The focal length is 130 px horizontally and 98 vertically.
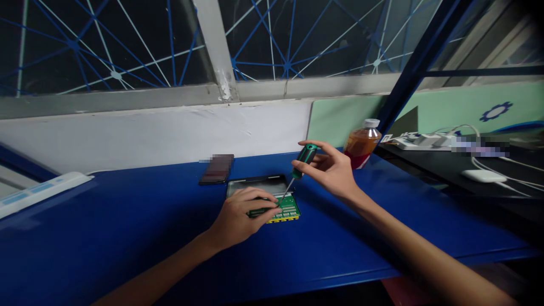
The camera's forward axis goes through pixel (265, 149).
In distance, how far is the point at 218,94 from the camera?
1.316 ft

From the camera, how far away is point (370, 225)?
0.624 feet

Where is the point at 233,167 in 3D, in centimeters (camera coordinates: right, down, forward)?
(-10.7, 7.8, 43.8)

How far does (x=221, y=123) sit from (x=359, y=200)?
0.392m

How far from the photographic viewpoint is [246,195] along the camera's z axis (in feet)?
0.740

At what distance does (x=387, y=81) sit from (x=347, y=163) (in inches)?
21.75

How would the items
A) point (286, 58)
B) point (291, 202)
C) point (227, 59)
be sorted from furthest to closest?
point (286, 58)
point (227, 59)
point (291, 202)

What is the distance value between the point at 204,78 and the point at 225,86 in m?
0.062

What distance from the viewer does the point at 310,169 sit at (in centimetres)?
19.6

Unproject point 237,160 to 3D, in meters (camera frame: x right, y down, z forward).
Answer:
(-0.100, 0.051, 0.477)

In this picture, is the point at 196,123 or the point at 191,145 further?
the point at 191,145

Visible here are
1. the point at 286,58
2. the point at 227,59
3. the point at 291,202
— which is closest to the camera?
the point at 291,202

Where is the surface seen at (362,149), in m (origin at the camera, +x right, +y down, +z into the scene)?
(0.248, 0.000, 0.331)

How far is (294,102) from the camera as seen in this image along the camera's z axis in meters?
0.390

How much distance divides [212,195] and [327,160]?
0.943ft

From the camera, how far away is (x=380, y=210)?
186 millimetres

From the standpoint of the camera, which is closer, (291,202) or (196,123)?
(291,202)

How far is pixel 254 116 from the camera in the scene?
1.287 ft

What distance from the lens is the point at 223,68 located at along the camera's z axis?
0.352 metres

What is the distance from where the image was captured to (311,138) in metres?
0.464

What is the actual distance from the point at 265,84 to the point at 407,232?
53.1 cm

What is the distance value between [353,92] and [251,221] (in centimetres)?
62.1
